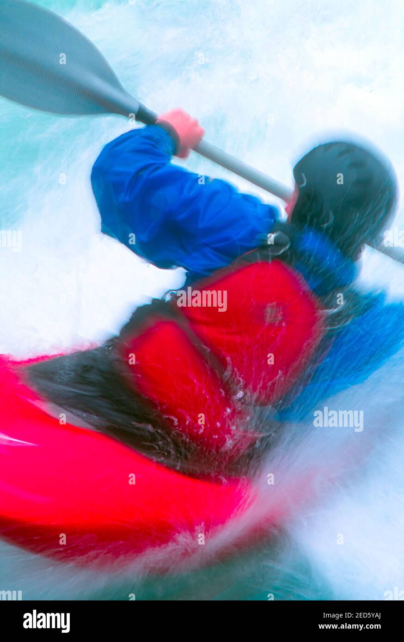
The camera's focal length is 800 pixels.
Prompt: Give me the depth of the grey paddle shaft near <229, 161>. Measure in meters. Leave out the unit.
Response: 1.933

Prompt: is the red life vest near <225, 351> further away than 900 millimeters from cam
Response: Yes.

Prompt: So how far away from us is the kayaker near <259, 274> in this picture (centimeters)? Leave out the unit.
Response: 175.8

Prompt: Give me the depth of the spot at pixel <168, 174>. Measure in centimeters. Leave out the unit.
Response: 166.5

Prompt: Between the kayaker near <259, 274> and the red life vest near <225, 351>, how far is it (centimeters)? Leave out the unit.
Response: 19.1

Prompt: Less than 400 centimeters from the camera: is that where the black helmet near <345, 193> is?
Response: Yes.

